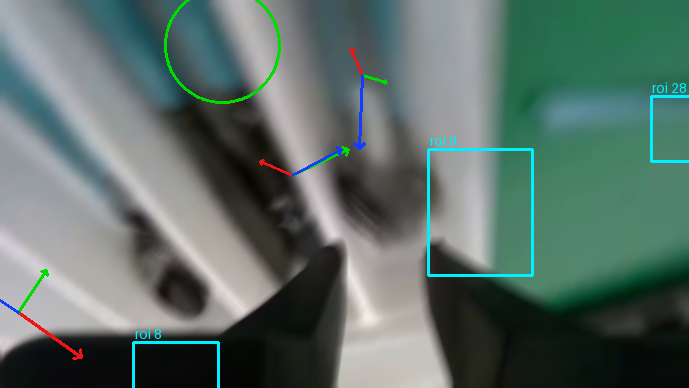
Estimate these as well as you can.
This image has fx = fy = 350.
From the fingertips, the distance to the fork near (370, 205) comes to 62 millimeters.
